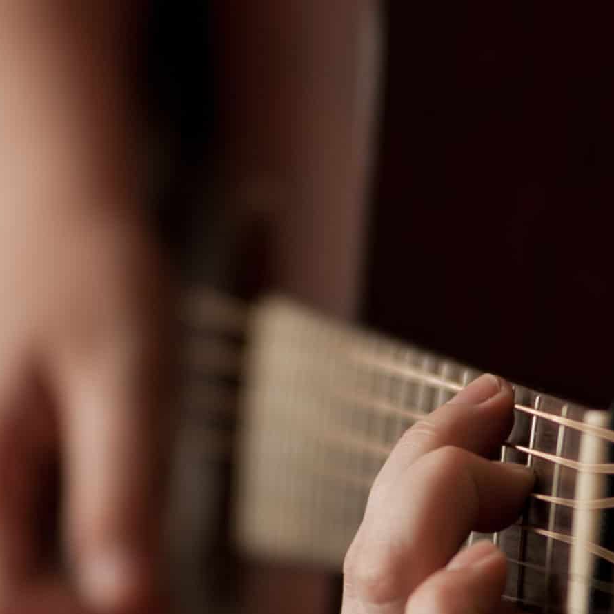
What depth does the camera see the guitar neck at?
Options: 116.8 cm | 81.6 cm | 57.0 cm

57.0 cm

